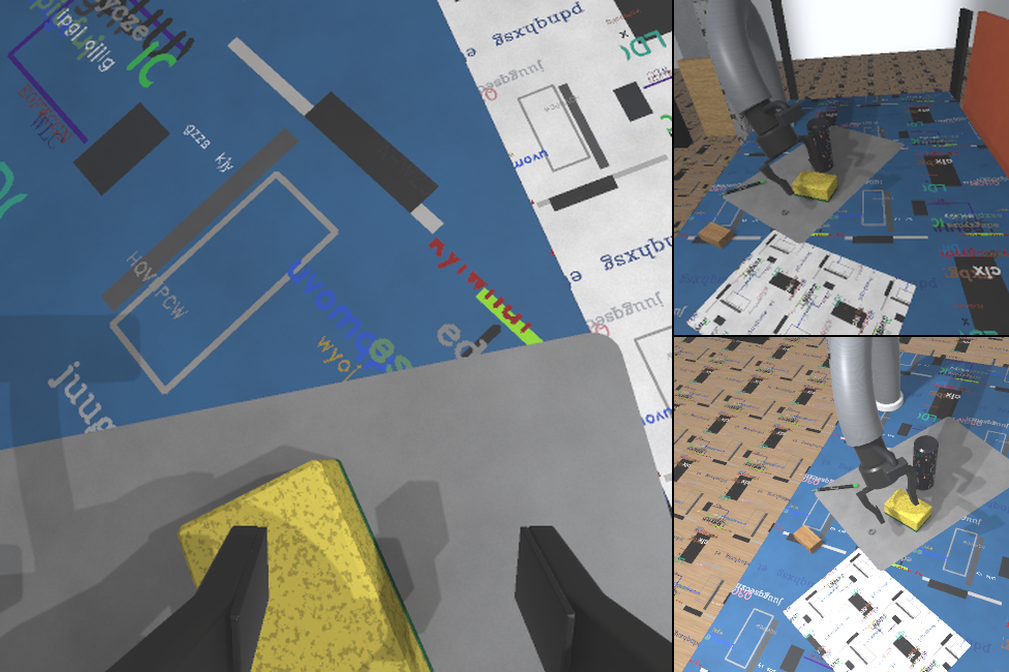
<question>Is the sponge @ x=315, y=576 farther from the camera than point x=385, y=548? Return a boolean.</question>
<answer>false</answer>
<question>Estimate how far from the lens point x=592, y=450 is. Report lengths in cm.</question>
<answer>Maybe 19.6 centimetres.</answer>
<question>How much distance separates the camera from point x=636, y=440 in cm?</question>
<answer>Its depth is about 19.3 centimetres.</answer>
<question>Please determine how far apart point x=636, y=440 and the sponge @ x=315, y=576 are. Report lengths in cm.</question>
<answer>That's roughly 13.2 centimetres.</answer>
